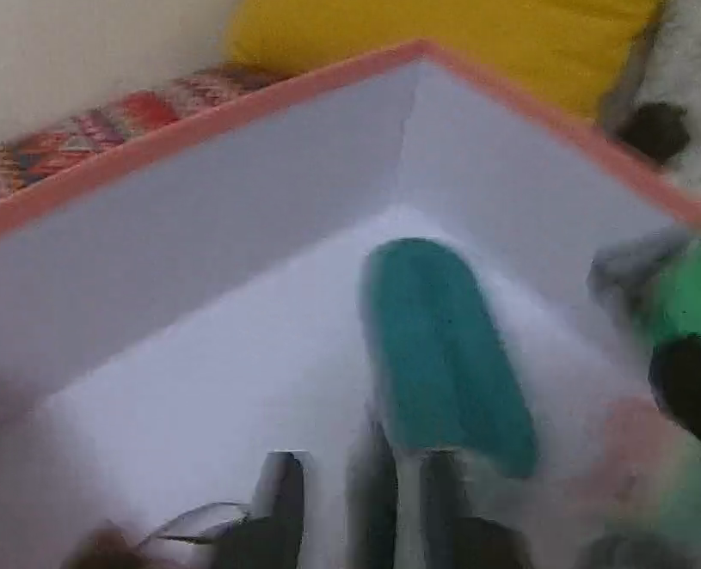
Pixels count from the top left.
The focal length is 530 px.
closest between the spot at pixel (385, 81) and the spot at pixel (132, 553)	The spot at pixel (132, 553).
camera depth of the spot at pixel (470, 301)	31.6 centimeters.
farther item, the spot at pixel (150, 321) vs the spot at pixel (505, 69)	The spot at pixel (505, 69).
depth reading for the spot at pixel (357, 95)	32.3 centimeters.
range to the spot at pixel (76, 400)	28.8 centimeters.
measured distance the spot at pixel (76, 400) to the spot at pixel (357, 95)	25.2 centimeters.
